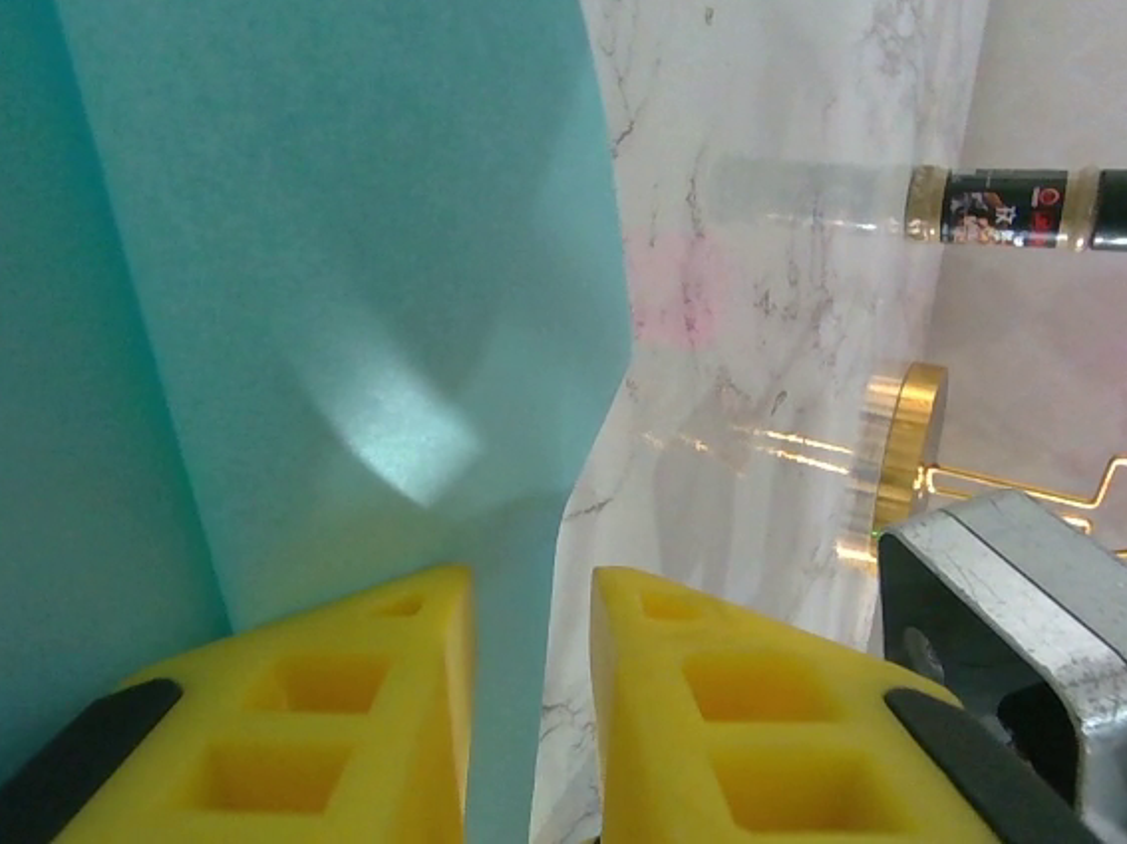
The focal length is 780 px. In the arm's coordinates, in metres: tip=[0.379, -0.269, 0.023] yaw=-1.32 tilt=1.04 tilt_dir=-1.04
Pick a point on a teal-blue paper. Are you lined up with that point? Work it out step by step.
Teal-blue paper: at (338, 88)
Spot straight below the gripper: (444, 573)
Gap right in the image ~ -0.015 m
Gap up in the image ~ 0.060 m
Image right, in the arm's axes = (cos(yaw), sin(yaw)) = (cos(-1.32), sin(-1.32)) = (0.248, -0.969)
Image up, in the arm's axes = (-sin(yaw), cos(yaw)) = (0.969, 0.248)
Move = gap right * image right + gap up * image up = -0.015 * (0.248, -0.969) + 0.060 * (0.969, 0.248) = (0.054, 0.029) m
Target = tip + move = (0.379, -0.269) + (0.054, 0.029) = (0.433, -0.240) m
Distance to move = sqrt(0.054**2 + 0.029**2) = 0.061 m
Lined up (within 0.02 m)? 0.061 >= 0.02, so no
